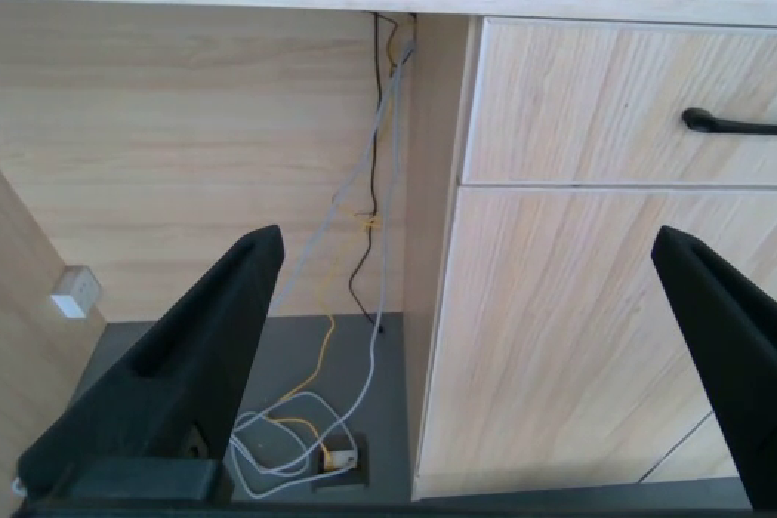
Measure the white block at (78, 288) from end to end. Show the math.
Physical size ≈ 10.4 cm
Opposite edges: (65, 314), (89, 270)
Apparent size = √((89 − 65)² + (314 − 270)²) = 50 px
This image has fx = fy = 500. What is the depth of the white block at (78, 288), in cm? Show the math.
Distance from the camera = focal length × physical size / apparent size = 500 × 10.4 / 50 = 104.0 cm
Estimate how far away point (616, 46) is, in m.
0.30
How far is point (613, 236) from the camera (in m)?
0.43
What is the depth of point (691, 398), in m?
0.69
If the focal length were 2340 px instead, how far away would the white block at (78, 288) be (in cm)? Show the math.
Distance from the camera = focal length × physical size / apparent size = 2340 × 10.4 / 50 = 486.7 cm
